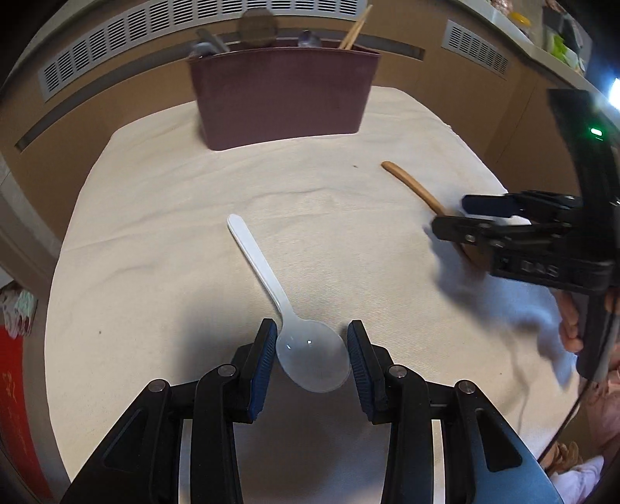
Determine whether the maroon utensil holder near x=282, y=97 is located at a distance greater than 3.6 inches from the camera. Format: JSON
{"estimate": true}

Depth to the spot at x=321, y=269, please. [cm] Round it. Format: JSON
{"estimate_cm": 15}

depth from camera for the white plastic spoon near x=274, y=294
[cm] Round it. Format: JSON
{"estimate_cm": 14}

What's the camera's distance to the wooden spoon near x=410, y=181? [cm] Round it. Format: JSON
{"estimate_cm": 20}

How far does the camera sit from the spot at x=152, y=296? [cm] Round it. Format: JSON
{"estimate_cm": 13}

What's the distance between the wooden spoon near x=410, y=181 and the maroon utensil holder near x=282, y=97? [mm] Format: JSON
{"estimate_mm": 144}

